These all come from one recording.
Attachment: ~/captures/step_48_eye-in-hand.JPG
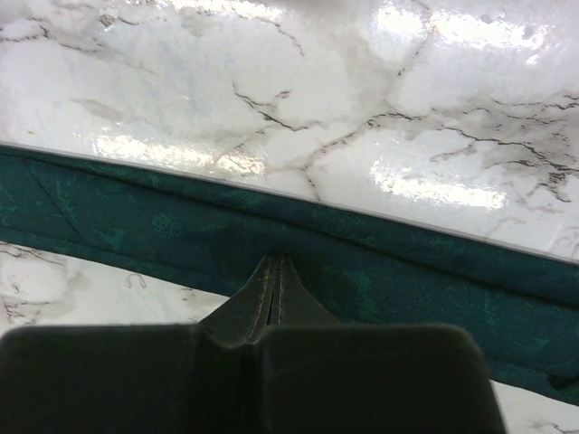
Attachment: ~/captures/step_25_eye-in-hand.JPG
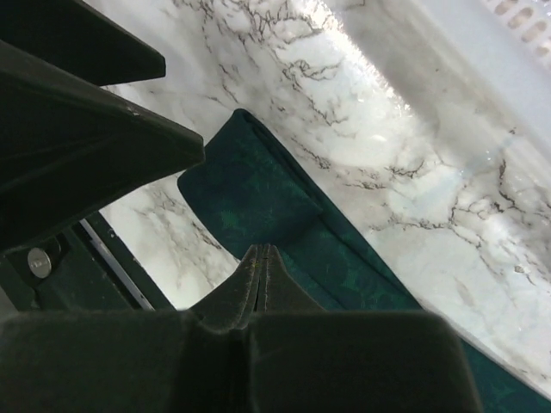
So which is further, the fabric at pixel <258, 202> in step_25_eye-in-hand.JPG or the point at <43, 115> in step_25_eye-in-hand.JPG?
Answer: fabric at pixel <258, 202> in step_25_eye-in-hand.JPG
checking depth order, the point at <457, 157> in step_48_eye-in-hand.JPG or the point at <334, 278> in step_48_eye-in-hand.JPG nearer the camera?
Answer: point at <457, 157> in step_48_eye-in-hand.JPG
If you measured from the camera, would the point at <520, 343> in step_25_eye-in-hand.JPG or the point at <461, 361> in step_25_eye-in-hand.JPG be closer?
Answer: point at <461, 361> in step_25_eye-in-hand.JPG
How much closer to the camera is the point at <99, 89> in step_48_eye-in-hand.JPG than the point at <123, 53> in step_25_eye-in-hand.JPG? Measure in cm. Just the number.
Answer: 3.9
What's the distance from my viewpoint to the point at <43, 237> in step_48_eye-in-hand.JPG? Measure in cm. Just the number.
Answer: 16.1
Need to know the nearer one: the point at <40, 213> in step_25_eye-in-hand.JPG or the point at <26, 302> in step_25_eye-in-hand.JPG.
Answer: point at <40, 213> in step_25_eye-in-hand.JPG
